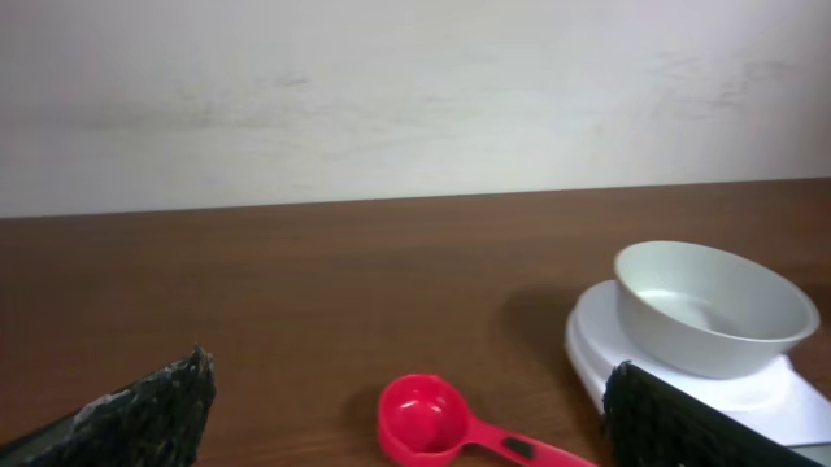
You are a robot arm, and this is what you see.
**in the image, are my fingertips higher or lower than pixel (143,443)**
higher

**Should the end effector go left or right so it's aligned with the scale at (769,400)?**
right

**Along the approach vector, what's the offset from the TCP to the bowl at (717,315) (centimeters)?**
19.7

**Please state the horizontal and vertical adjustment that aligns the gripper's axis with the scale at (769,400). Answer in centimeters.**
right: 23.3, then down: 14.7

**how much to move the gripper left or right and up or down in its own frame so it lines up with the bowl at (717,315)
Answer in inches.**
right: 9.3, then down: 5.1

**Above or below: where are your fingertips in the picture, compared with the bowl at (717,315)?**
below

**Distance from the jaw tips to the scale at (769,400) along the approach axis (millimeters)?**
129

